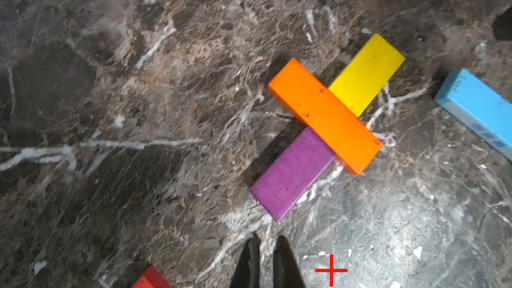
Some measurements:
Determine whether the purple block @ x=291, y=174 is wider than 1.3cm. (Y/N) Y
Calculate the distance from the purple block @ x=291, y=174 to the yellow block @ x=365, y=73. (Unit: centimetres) In the real scene, the purple block @ x=291, y=174 and the yellow block @ x=365, y=73 are separated by 9.1cm, point to point.
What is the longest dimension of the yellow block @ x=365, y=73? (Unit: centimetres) The real-world length of the yellow block @ x=365, y=73 comes to approximately 5.9cm.
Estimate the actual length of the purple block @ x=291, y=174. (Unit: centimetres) Taking its longest dimension, the purple block @ x=291, y=174 measures about 5.9cm.
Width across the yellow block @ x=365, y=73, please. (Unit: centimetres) To grasp the yellow block @ x=365, y=73, the gripper must open about 3.0cm.
